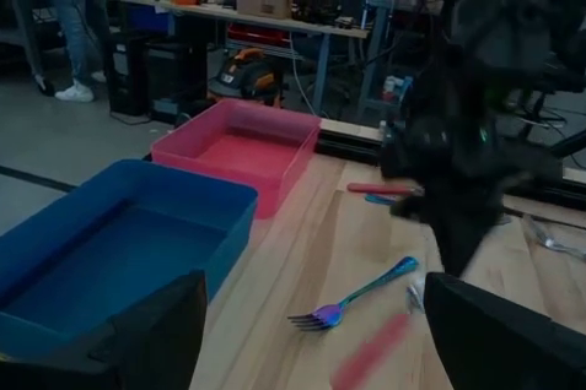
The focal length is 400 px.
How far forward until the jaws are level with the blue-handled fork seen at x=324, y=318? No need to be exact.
9 in.
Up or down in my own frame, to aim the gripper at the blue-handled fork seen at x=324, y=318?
Down.
